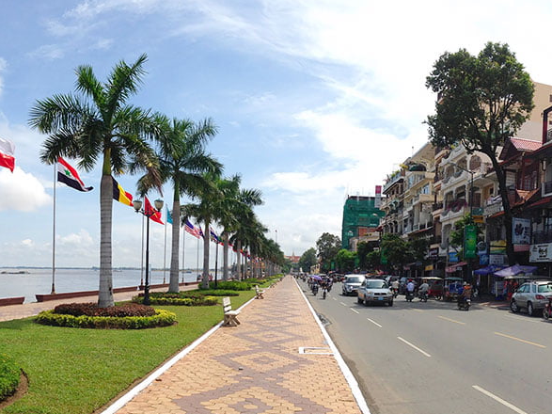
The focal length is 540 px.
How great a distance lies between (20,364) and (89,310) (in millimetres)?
7635

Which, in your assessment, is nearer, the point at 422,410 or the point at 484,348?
the point at 422,410

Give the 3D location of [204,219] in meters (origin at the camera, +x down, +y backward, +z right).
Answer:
(0.98, -40.34, -5.47)

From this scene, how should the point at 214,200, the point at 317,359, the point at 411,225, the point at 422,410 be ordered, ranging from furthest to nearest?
the point at 411,225 > the point at 214,200 > the point at 317,359 > the point at 422,410

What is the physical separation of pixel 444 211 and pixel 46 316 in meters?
45.1

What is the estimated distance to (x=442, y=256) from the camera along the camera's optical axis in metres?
55.9

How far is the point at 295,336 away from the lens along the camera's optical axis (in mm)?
15899

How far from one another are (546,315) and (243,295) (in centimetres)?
1846

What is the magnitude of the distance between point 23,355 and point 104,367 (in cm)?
197

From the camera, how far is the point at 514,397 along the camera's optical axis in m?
8.73

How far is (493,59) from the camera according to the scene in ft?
120

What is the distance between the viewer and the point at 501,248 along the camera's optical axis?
41306mm

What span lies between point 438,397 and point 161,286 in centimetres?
4910

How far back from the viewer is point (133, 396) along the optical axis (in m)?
7.79

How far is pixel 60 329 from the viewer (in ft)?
47.9

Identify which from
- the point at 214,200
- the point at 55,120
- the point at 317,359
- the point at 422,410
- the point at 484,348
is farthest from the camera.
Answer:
the point at 214,200

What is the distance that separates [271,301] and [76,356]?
75.9 ft

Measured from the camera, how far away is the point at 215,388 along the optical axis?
872 centimetres

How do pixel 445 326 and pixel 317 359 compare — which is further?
pixel 445 326

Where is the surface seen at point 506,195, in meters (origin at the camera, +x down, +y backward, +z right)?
(-0.75, -36.67, 15.23)

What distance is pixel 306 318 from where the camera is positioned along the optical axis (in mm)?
22031

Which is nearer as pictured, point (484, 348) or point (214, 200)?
point (484, 348)

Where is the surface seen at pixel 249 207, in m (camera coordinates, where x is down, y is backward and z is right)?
(0.07, -49.92, -2.54)
